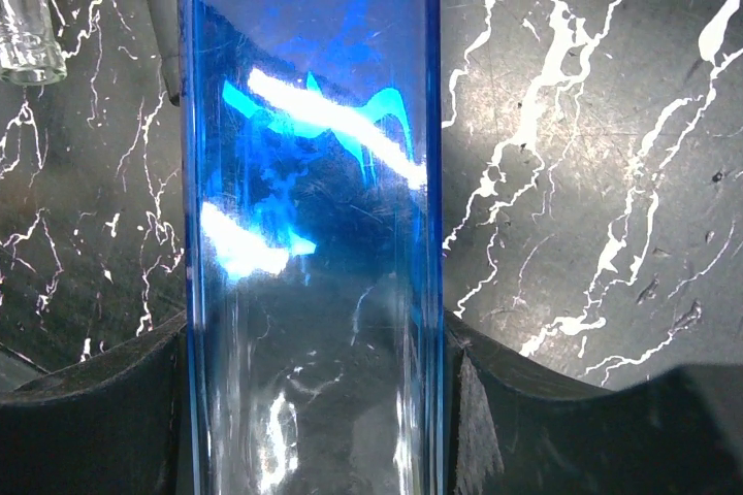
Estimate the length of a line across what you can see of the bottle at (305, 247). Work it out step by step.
Physical size ~ 5.7 cm
Edges: (187, 249), (440, 245)
Size in the image = sqrt((440 - 187)**2 + (249 - 245)**2) = 253 px
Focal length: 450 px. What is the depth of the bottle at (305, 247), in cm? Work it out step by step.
Depth = focal length * physical size / size in the image = 450 * 5.7 / 253 = 10.1 cm
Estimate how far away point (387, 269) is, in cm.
10.1
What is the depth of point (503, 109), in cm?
20.9
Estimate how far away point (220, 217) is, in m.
0.100
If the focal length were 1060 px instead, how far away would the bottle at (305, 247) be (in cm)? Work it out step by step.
Depth = focal length * physical size / size in the image = 1060 * 5.7 / 253 = 23.9 cm
